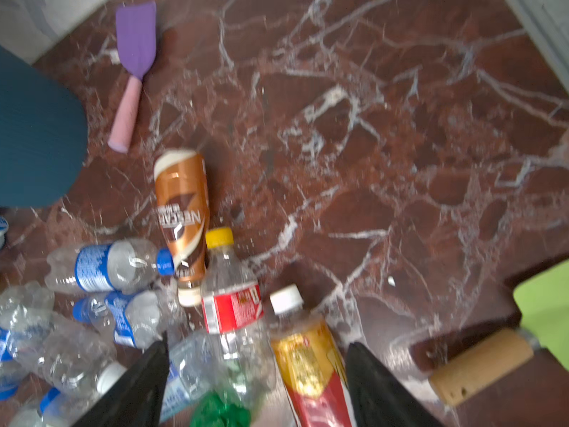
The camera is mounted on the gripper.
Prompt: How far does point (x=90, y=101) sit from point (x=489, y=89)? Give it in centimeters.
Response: Approximately 51.7 centimeters.

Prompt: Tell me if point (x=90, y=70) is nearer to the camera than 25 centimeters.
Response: No.

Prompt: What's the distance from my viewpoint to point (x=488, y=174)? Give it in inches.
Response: Approximately 10.0 inches.

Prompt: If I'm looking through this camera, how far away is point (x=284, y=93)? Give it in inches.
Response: Approximately 11.7 inches.

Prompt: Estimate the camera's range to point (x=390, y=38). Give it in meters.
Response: Approximately 0.282 meters.

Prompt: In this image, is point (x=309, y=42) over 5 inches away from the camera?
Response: Yes.

